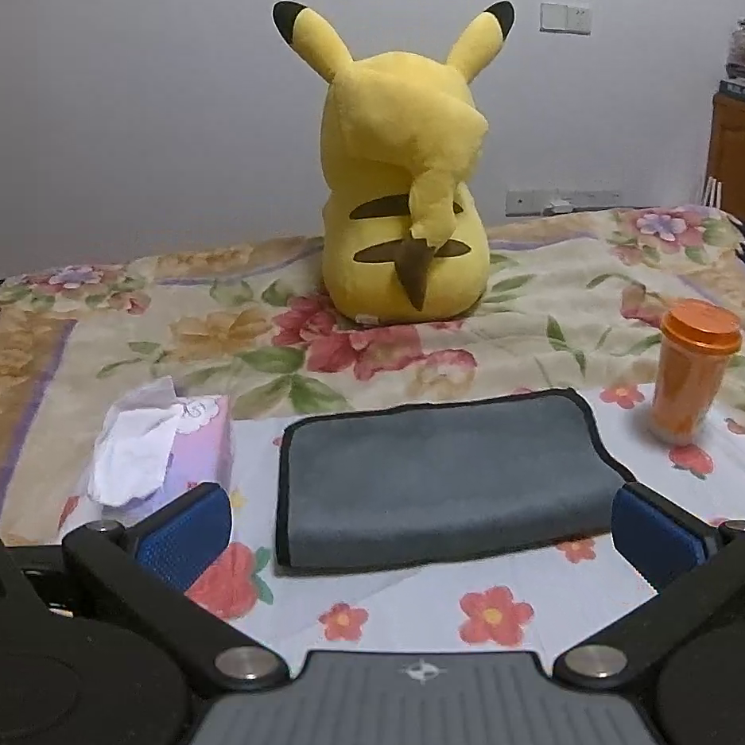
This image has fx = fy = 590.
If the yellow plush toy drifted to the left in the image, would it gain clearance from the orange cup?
yes
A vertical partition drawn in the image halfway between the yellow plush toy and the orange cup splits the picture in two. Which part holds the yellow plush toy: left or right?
left
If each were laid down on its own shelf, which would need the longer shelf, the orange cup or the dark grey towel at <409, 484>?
the dark grey towel
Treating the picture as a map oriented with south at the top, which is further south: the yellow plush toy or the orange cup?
the yellow plush toy
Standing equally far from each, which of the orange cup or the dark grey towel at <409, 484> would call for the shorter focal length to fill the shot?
the dark grey towel
